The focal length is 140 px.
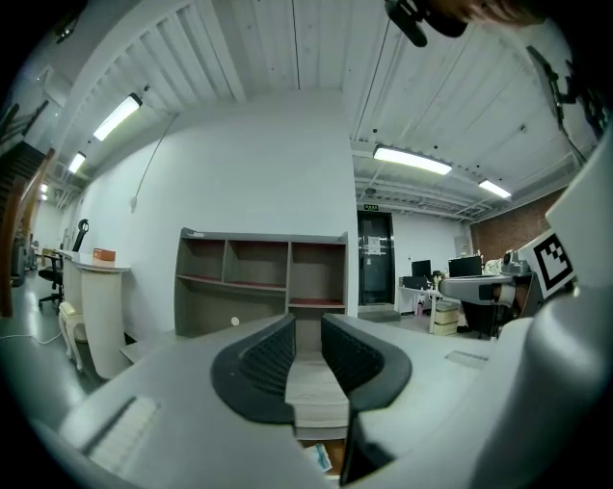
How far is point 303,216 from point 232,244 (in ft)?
1.274

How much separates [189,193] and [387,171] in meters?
2.811

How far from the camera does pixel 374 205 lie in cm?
279.0

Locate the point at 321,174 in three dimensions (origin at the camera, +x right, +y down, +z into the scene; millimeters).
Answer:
(90, -422, 817)

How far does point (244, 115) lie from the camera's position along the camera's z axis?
95.0 cm

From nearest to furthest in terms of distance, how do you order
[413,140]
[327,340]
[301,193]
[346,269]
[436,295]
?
[327,340], [346,269], [301,193], [413,140], [436,295]

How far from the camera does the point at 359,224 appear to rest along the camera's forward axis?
11.613 ft

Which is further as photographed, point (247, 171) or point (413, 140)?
point (413, 140)

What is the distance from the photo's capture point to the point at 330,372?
46.7cm

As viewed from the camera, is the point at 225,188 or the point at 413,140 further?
the point at 413,140

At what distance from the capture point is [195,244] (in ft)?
2.329

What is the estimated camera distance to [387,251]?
3.410 metres

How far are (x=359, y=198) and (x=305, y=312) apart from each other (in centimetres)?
285.0

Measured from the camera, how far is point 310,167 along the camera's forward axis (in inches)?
32.53

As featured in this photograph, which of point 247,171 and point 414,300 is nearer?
point 247,171

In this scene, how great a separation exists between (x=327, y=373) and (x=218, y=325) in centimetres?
59.8

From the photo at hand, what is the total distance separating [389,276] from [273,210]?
11.707ft

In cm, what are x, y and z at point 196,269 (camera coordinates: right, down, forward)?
(-63.5, 14.4, 71.2)

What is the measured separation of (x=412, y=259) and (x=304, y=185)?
12.238 ft

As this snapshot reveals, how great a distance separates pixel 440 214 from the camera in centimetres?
305.7

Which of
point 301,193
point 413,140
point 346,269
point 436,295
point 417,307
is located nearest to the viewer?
point 346,269

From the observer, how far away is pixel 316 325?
66.5cm

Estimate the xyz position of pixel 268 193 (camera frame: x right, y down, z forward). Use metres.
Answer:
(-0.221, -0.293, 0.796)
